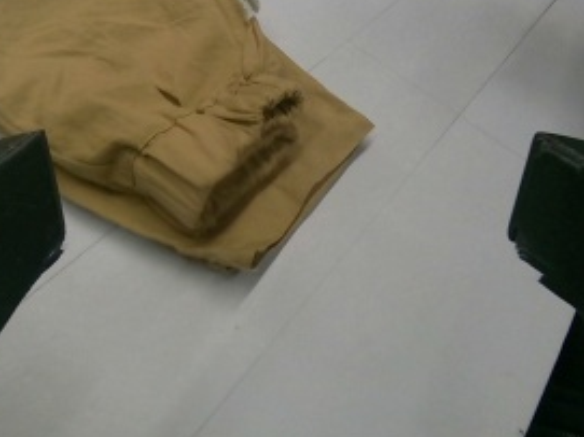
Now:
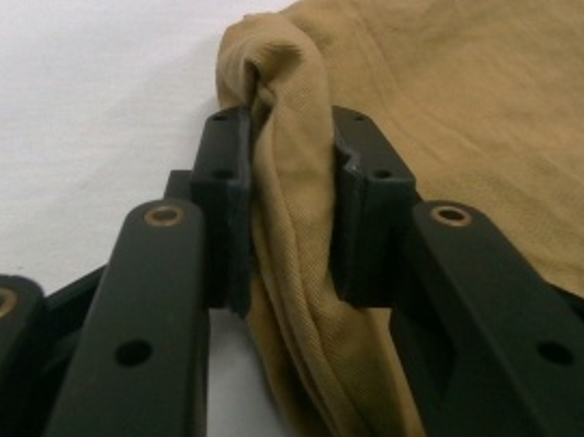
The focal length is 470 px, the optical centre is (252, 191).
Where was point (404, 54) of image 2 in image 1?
[45, 1]
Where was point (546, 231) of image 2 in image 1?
[88, 48]
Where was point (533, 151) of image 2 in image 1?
[92, 25]
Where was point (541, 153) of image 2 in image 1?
[95, 26]
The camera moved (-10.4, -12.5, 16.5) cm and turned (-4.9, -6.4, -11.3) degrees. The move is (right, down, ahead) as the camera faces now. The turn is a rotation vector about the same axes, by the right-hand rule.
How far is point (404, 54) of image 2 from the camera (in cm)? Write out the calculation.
Same point in image 1: (45, 1)
Lens distortion: small
Without the rotation = (45, 1) rotated by (4.9, 6.4, 11.3) degrees = (142, -72)
Shift in x = 142 - 404 = -262 px
Pixels from centre = 142 - 252 = -110 px
Depth = (focal length × move right - pixels from centre × move ahead) / shift = (470 × (-10.4) - (-110) × 16.5) / (-262) = (-4888 - (-1815)) / (-262) = -3073 / (-262) = 11.7 cm
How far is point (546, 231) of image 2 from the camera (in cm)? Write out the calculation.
Same point in image 1: (88, 48)
Lens distortion: small
Without the rotation = (88, 48) rotated by (4.9, 6.4, 11.3) degrees = (175, -17)
Shift in x = 175 - 546 = -371 px
Pixels from centre = 175 - 252 = -77 px
Depth = (focal length × move right - pixels from centre × move ahead) / shift = (470 × (-10.4) - (-77) × 16.5) / (-371) = (-4888 - (-1270.5)) / (-371) = -3617.5 / (-371) = 9.8 cm
